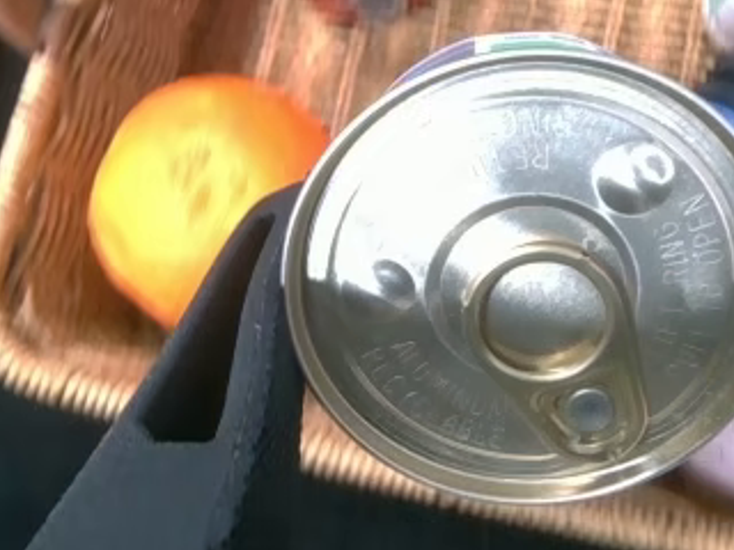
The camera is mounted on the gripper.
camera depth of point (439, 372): 3.8 in
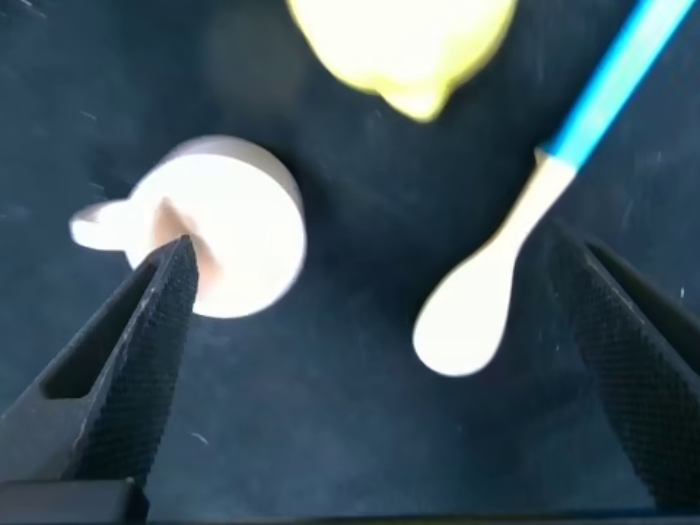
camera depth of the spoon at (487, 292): 8.3 in
